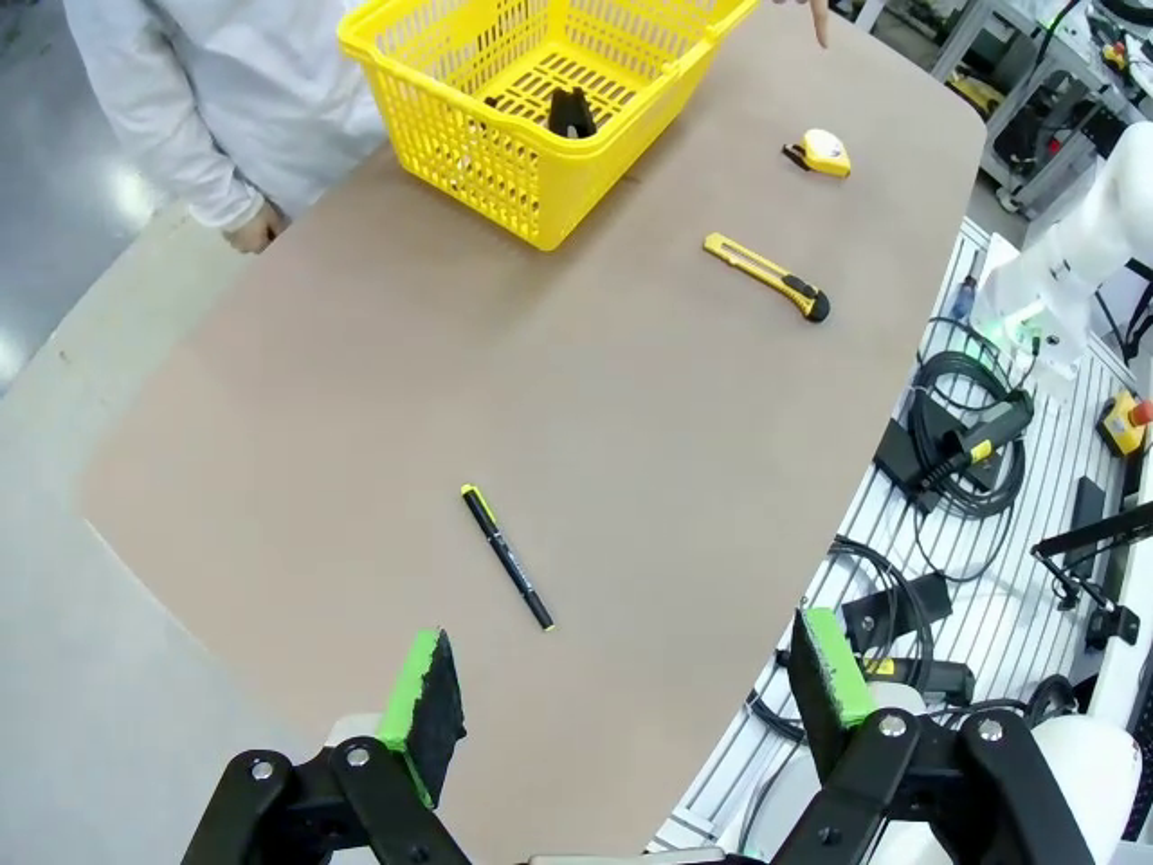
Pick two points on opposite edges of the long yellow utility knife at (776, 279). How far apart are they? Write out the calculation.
True span ≈ 14.4 cm
Edges: (711, 234), (827, 314)
Span in the image = sqrt((827 - 711)^2 + (314 - 234)^2) = 141 px
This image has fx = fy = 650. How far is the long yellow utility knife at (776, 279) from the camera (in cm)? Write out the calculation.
Distance = focal length * true span / span in the image = 650 * 14.4 / 141 = 66.4 cm
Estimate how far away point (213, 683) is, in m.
1.260
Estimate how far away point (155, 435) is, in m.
0.500
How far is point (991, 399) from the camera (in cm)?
82.0
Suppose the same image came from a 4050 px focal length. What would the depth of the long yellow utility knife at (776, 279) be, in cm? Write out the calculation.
Distance = focal length * true span / span in the image = 4050 * 14.4 / 141 = 413.6 cm
